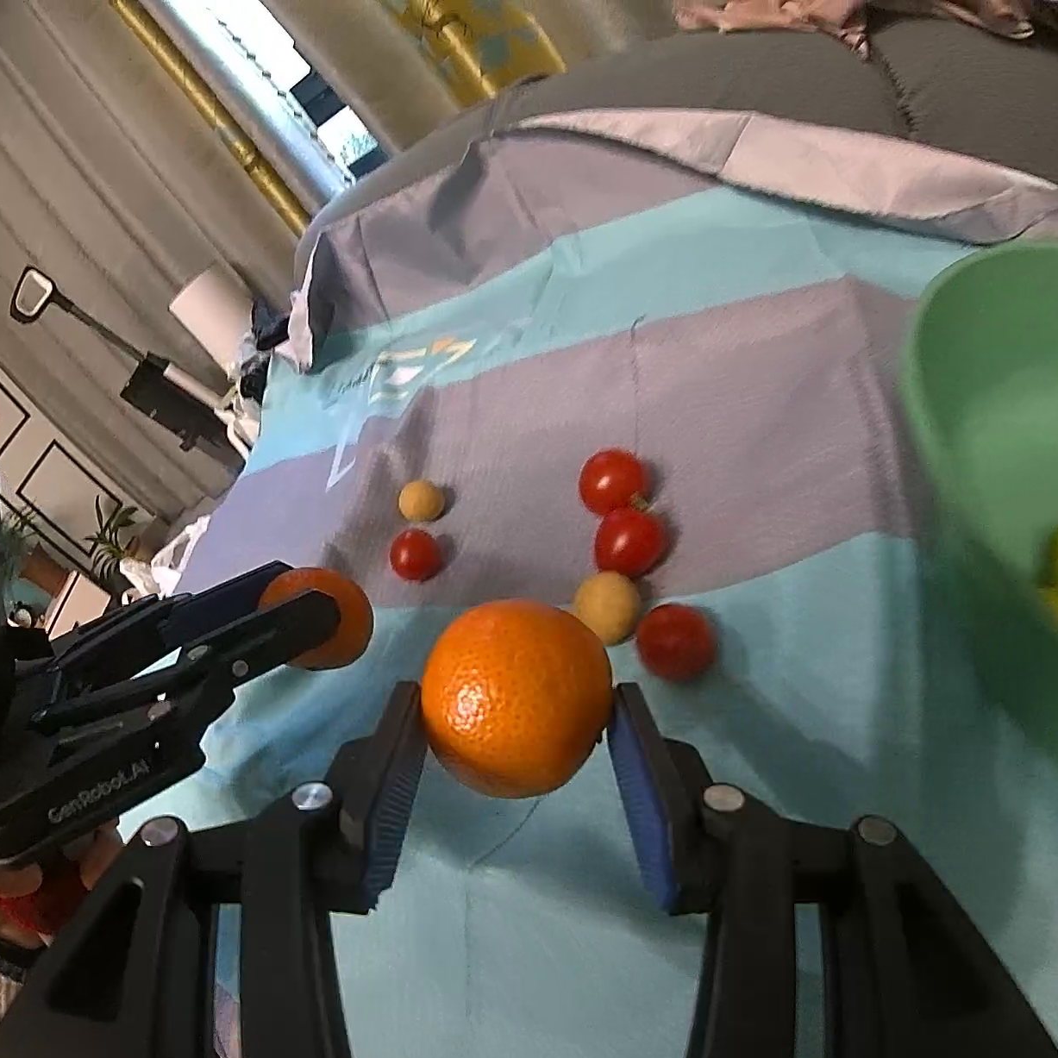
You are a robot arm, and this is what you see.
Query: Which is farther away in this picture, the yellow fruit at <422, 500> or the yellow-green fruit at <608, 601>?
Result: The yellow fruit is further away.
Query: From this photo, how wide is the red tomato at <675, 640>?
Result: Somewhere near 2.7 centimeters.
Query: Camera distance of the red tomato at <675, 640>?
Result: 16.7 centimeters from the camera.
